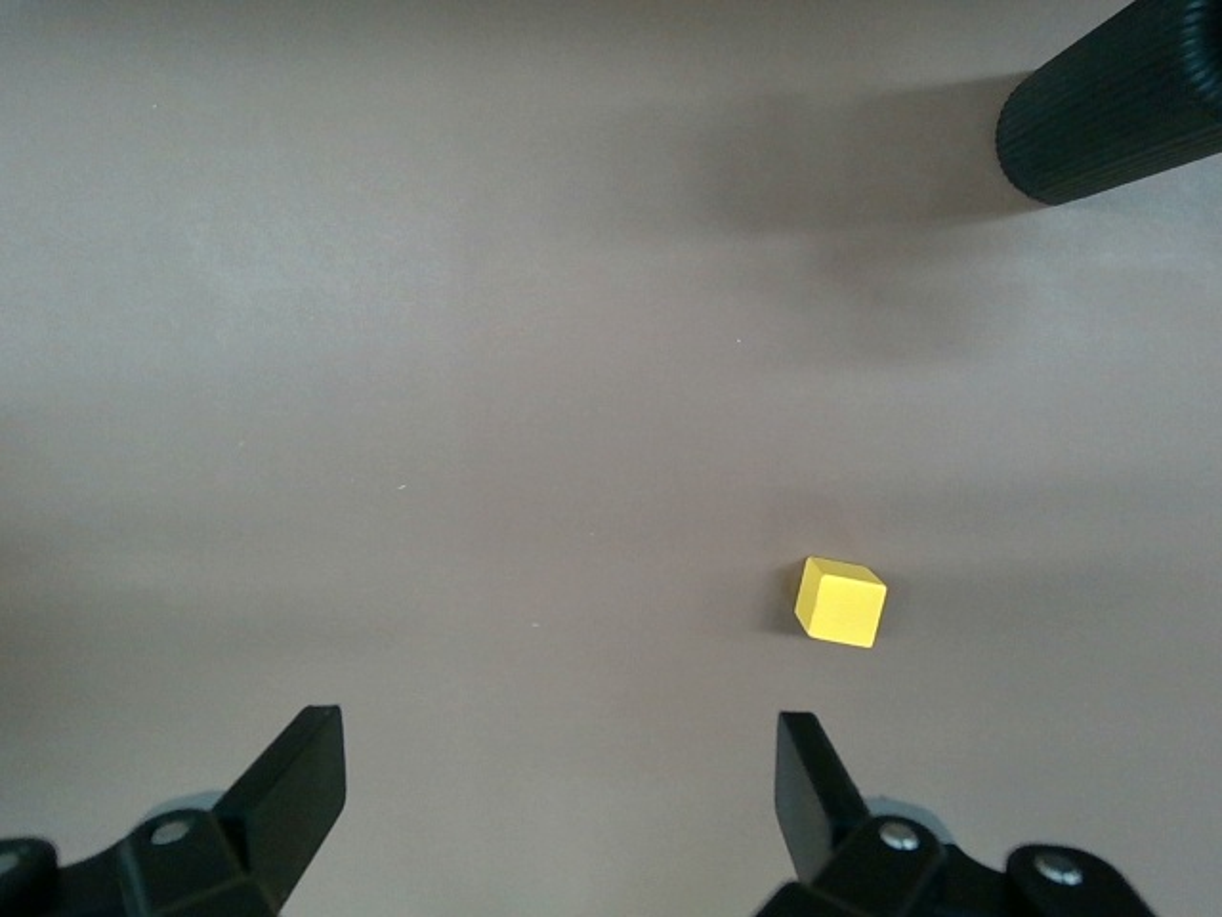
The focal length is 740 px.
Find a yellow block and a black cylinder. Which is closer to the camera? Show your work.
Yellow block: pixel (837, 610), depth: about 53.6 cm
Black cylinder: pixel (1121, 109), depth: about 39.8 cm
Depths: 39.8 < 53.6
Answer: black cylinder
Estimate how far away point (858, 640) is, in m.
0.54
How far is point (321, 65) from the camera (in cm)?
53.2
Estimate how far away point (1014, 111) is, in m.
0.50
